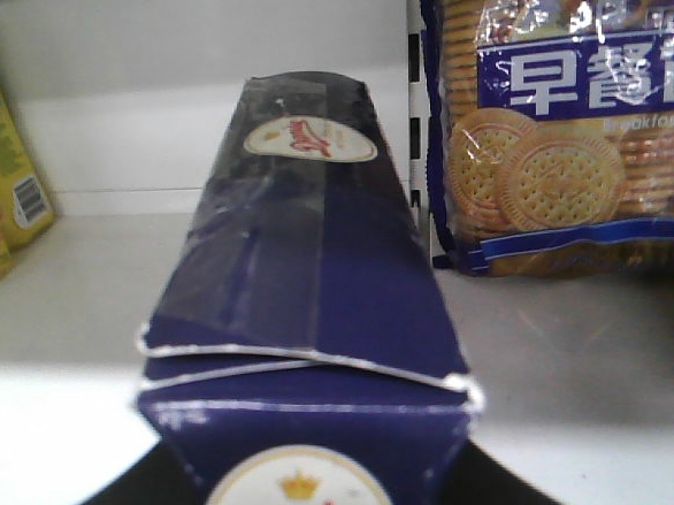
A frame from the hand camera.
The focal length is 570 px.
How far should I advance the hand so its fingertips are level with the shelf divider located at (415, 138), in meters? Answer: 0.265 meters
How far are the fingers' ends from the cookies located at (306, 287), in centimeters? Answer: 5.3 centimeters
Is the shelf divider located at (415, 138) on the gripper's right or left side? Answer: right
